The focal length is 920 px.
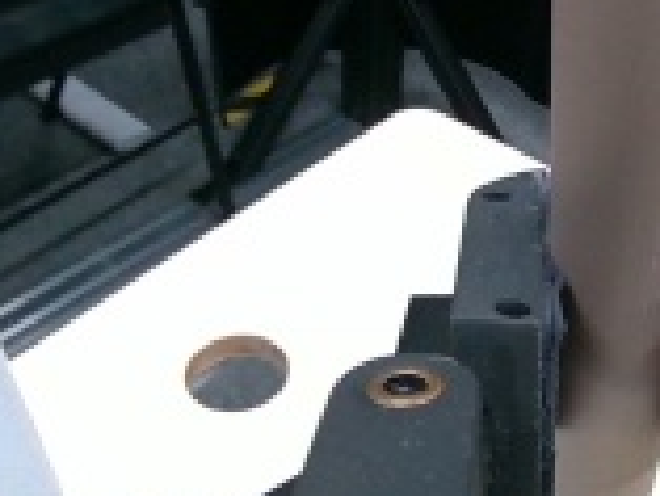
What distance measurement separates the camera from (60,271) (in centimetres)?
143.7

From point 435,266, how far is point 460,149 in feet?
0.391

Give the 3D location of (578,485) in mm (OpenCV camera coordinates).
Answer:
(29, 28, 104)

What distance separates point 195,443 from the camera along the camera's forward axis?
0.443 meters

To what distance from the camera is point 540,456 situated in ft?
0.274

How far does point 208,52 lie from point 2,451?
1445mm

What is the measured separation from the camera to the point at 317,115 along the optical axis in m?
1.715

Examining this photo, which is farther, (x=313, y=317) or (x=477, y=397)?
(x=313, y=317)

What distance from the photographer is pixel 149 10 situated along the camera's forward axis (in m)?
1.217

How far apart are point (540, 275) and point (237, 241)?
0.464 metres

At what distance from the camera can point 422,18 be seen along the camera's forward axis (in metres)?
1.524

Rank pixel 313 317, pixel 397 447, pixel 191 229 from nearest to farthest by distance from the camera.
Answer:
pixel 397 447 < pixel 313 317 < pixel 191 229

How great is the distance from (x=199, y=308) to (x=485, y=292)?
0.430 metres

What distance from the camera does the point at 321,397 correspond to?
460mm

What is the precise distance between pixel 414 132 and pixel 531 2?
96.4 cm

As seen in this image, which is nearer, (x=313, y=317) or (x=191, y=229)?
(x=313, y=317)

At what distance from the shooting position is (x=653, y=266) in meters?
0.081

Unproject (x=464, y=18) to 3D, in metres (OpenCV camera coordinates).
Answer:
(0.243, -0.411, 1.627)

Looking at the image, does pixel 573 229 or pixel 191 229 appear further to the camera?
pixel 191 229

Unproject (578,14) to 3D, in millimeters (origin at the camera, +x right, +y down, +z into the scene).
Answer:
(19, -18, 69)

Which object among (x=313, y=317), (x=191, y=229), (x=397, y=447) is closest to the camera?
(x=397, y=447)

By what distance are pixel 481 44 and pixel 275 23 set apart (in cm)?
36.6

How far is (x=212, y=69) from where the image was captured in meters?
1.508
